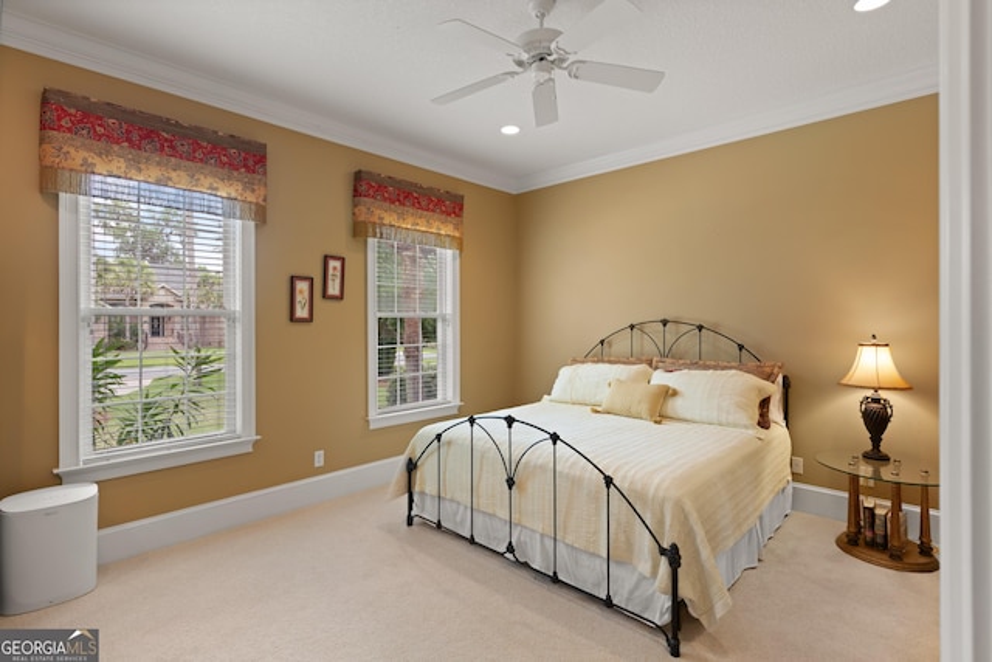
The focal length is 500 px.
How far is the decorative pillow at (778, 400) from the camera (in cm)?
359.4
